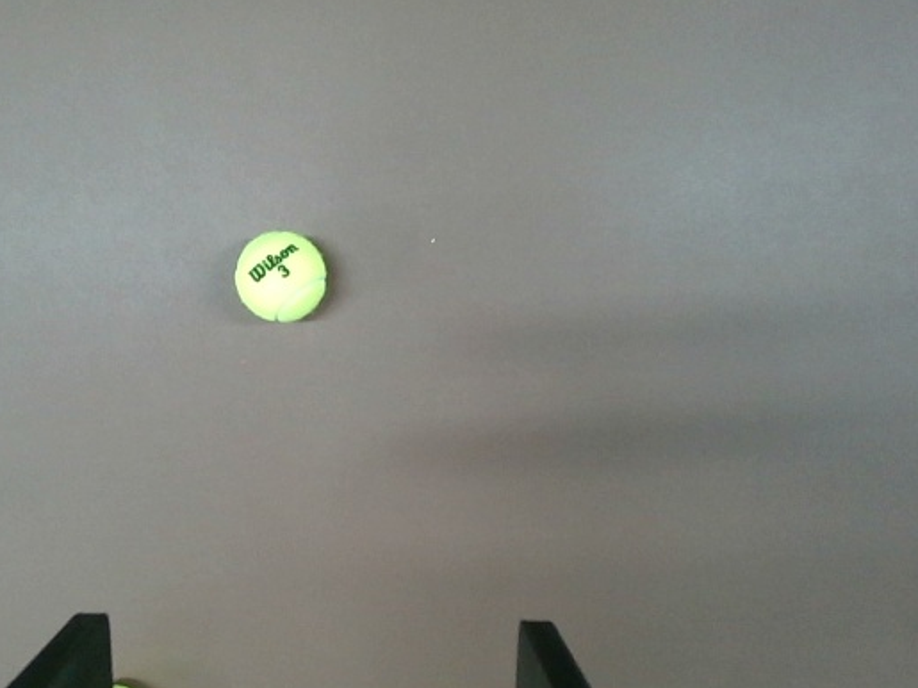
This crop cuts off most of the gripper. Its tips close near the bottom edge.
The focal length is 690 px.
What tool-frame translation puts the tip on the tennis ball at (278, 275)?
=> left 0.048 metres, up 0.121 metres and forward 0.347 metres
